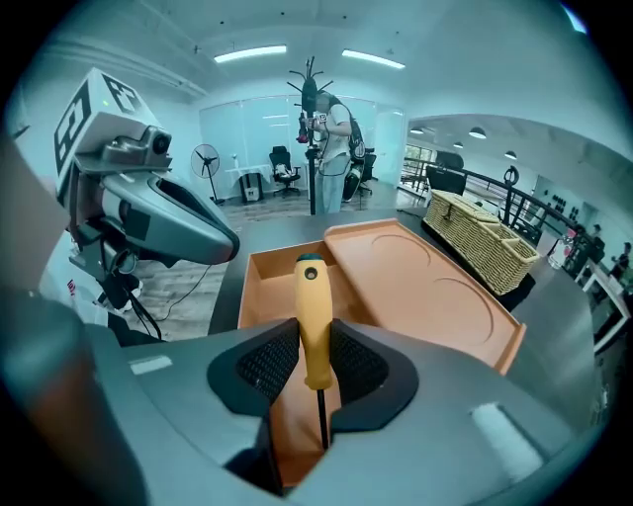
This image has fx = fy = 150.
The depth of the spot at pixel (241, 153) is 2.9 m.
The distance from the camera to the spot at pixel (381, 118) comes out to 3.0 m.
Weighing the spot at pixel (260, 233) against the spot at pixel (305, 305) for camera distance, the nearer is the spot at pixel (305, 305).
